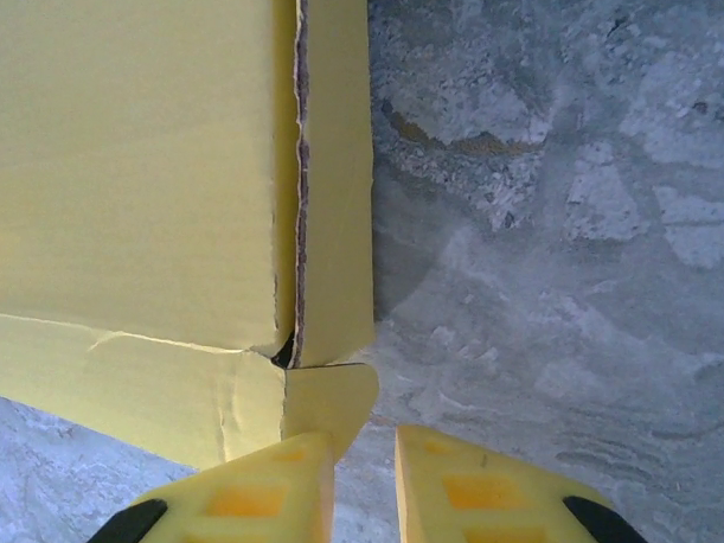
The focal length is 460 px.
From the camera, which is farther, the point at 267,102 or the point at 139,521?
the point at 267,102

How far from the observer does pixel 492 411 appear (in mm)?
105

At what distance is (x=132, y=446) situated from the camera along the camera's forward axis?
0.171 metres

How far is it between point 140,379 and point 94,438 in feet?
0.321

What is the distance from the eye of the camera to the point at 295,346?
0.297ft

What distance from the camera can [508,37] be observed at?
0.100 meters

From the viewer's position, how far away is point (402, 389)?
0.116m

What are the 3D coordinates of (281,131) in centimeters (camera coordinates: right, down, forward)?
(-1.5, -2.6, 8.7)

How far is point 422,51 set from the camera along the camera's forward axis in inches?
4.31

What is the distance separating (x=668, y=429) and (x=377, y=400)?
2.50 inches

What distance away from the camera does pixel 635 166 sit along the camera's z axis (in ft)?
0.294

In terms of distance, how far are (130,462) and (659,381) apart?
0.174 m

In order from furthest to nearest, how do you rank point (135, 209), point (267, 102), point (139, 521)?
point (135, 209) → point (267, 102) → point (139, 521)

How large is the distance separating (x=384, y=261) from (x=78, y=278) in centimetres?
8.0

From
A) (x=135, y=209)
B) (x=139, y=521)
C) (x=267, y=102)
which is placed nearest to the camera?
(x=139, y=521)

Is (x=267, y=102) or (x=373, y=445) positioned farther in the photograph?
(x=373, y=445)

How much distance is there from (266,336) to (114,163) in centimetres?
5.9

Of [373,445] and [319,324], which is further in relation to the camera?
[373,445]

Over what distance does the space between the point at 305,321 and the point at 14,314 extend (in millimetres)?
102

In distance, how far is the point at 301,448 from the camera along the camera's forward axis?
0.080m

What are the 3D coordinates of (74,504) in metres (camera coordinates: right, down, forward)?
(-0.122, 0.099, 0.193)

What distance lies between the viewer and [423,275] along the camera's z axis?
0.112m

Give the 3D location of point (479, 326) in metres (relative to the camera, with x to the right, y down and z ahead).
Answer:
(0.027, 0.013, 0.106)
